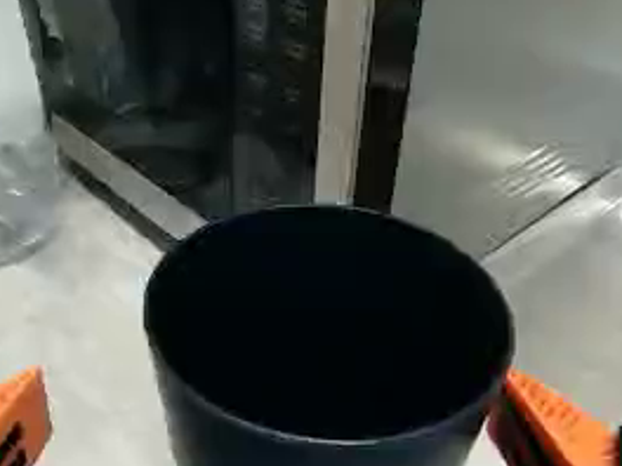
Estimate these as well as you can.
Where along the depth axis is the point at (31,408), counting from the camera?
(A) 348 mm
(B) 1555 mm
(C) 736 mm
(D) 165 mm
D
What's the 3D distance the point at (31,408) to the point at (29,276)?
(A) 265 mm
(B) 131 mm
A
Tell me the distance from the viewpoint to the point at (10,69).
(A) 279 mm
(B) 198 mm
A
